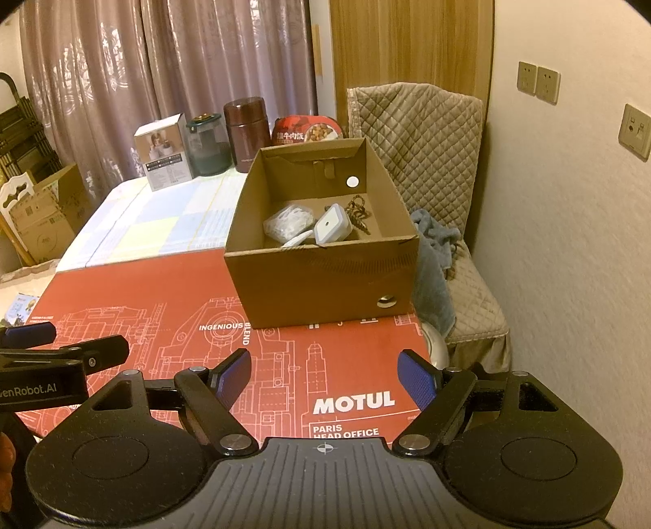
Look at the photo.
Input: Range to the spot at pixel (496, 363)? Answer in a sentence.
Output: The distance between the lens and the spot at pixel (496, 363) is 796 millimetres.
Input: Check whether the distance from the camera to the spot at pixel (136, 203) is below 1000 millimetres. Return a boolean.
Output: True
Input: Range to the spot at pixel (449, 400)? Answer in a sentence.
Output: In this image, the depth of the spot at pixel (449, 400) is roughly 72 millimetres.
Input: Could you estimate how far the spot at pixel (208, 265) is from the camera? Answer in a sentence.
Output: The z-distance from the camera to the spot at pixel (208, 265) is 514 millimetres.
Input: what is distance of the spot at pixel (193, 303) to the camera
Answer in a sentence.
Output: The depth of the spot at pixel (193, 303) is 451 millimetres.
